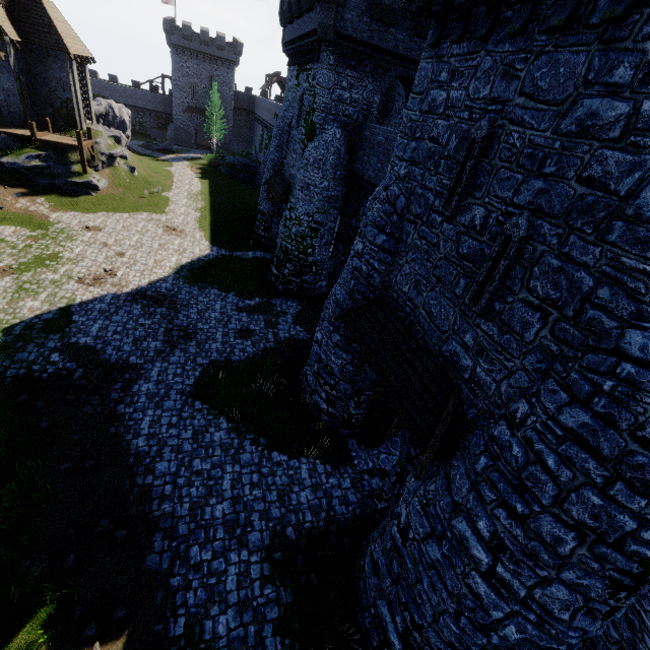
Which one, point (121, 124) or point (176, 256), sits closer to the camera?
point (176, 256)

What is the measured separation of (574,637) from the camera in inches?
210

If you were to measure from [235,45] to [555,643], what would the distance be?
7232 cm

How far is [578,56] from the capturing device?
5.35 metres

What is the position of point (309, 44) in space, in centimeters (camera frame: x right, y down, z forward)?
(-88, -1562, 1808)

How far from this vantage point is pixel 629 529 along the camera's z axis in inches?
176

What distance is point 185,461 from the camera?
1127 centimetres

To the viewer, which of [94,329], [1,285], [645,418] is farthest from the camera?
[1,285]

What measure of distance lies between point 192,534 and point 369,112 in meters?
21.7

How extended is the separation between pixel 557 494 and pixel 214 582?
28.6 feet

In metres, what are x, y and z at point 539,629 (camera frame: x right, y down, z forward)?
(3.64, 5.15, 5.51)

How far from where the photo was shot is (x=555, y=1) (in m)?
5.72

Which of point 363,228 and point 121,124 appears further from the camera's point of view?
point 121,124

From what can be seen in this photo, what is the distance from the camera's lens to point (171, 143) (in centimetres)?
5025

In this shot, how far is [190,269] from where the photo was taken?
2219 cm

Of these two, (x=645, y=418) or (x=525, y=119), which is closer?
(x=645, y=418)

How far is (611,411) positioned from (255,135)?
69.2 m

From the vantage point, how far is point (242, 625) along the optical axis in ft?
27.0

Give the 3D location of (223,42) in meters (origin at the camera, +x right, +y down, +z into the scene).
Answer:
(-16.27, -45.53, 52.31)

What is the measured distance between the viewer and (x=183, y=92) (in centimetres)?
5534

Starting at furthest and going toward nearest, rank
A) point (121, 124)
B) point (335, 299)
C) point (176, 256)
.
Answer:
point (121, 124) → point (176, 256) → point (335, 299)

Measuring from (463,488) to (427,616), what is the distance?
3.09 meters

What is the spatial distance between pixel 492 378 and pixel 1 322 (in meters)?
19.2
